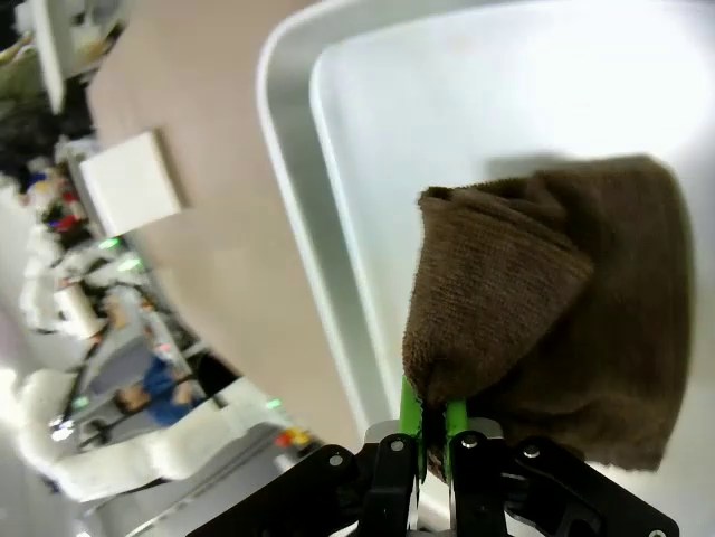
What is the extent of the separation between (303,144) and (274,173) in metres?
0.07

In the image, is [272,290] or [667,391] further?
[272,290]

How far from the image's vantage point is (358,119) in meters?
0.19

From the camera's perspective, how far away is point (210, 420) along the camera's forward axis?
84.6 centimetres

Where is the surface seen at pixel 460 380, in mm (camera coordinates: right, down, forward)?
(33, 30, 118)

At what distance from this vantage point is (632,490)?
0.16 metres

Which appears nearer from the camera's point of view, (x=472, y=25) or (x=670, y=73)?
(x=670, y=73)

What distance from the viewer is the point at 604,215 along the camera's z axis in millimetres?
114

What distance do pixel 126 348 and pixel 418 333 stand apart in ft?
17.12

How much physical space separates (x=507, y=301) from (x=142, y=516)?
4094 mm

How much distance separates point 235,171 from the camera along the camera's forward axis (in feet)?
1.06

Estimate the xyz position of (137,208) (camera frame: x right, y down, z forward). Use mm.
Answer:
(-254, -86, 437)

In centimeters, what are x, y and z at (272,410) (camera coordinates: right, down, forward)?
(-18.4, 30.1, 90.7)

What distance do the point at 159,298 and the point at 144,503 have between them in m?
2.36

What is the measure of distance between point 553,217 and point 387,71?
10.0cm

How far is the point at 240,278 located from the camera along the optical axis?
44.4cm

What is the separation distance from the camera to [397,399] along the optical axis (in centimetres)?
31.0

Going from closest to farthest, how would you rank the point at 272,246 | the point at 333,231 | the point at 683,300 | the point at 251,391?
1. the point at 683,300
2. the point at 333,231
3. the point at 272,246
4. the point at 251,391

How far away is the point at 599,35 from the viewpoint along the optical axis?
0.310ft

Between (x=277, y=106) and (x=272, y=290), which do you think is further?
(x=272, y=290)

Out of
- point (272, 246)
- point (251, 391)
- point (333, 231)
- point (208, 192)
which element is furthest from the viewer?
point (251, 391)

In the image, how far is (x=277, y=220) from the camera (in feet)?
1.02

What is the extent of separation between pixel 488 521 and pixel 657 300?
9.8 centimetres
